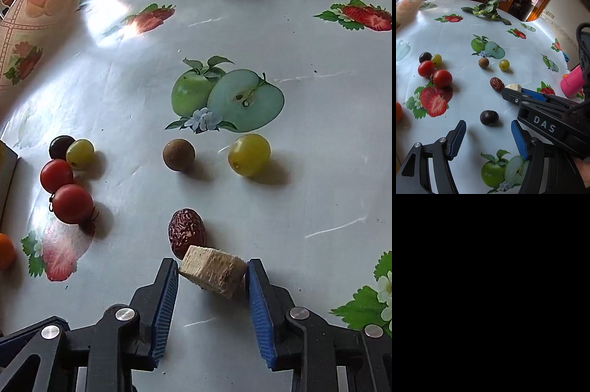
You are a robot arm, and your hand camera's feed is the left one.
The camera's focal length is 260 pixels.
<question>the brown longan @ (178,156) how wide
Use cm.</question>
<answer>Approximately 2 cm</answer>
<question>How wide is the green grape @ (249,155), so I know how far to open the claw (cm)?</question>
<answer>Approximately 3 cm</answer>
